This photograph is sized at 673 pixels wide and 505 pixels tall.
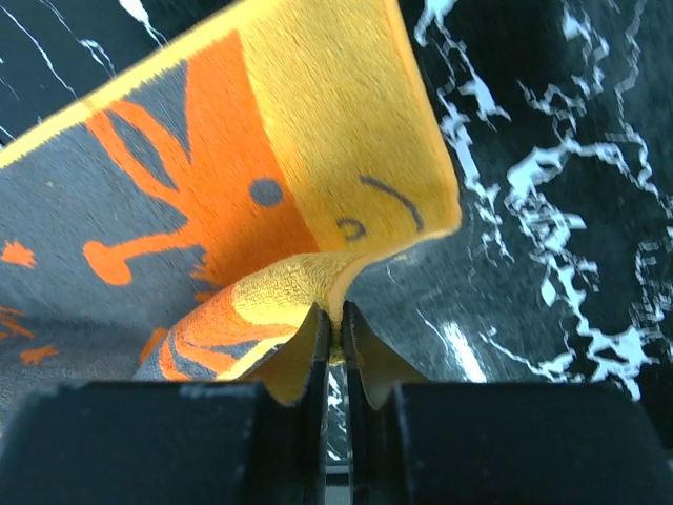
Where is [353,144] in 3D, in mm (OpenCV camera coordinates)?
(6, -53, 193)

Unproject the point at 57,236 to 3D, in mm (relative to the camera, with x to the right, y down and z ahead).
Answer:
(-205, -15, 294)

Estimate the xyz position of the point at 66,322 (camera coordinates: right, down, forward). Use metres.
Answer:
(-0.239, 0.057, 0.355)

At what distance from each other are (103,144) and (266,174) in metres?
0.10

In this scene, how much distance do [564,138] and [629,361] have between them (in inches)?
5.29

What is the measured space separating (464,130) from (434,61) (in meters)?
0.03

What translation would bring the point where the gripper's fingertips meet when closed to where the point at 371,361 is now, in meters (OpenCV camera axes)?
(0.009, 0.004, -0.057)

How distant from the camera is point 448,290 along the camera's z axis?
0.23 m

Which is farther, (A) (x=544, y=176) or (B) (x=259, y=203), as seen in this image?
(B) (x=259, y=203)

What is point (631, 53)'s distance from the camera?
5.67 inches

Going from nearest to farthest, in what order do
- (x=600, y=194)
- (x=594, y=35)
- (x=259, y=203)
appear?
(x=594, y=35)
(x=600, y=194)
(x=259, y=203)

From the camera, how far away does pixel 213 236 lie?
0.830ft

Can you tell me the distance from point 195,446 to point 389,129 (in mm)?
169

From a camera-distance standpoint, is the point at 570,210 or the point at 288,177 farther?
the point at 288,177

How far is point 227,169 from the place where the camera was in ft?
0.73

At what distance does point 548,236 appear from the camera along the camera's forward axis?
7.56 inches

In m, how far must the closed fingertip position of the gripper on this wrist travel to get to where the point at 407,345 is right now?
0.12

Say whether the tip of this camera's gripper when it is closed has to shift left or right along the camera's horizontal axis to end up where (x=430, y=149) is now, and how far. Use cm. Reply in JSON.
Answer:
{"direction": "right", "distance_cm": 4.2}

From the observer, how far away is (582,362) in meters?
0.23

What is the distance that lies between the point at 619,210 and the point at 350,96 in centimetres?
12.7

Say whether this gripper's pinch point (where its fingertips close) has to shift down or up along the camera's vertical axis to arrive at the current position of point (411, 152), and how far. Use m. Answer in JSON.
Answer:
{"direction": "up", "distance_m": 0.067}

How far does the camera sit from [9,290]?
0.36m

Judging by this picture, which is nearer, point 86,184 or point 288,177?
point 288,177

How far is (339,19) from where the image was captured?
164 millimetres

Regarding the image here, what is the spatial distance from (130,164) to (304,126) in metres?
0.11

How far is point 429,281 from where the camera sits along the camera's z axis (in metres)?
0.23

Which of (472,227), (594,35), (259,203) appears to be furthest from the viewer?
(259,203)
